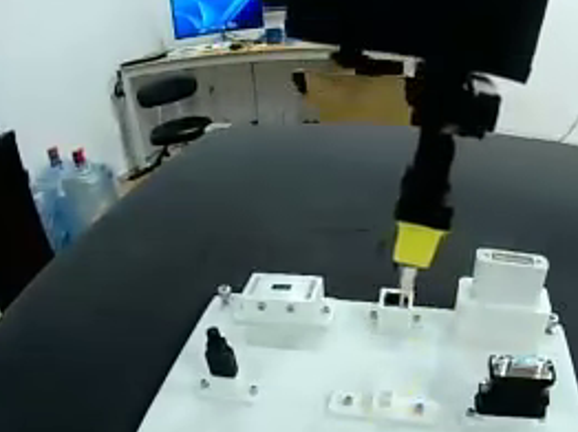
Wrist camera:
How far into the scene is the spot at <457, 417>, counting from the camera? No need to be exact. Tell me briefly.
0.22 m, roughly.
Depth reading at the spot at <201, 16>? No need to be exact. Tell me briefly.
2.86 m from the camera.
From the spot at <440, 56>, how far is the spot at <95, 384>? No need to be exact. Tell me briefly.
Straight line: 0.28 m.
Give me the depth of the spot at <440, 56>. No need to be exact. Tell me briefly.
Depth: 0.18 m.
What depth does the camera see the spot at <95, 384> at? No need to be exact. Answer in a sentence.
It's roughly 0.28 m from the lens.
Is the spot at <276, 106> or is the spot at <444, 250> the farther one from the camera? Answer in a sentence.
The farther one is the spot at <276, 106>.
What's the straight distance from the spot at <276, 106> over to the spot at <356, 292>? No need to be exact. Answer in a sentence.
My estimate is 2.73 m.
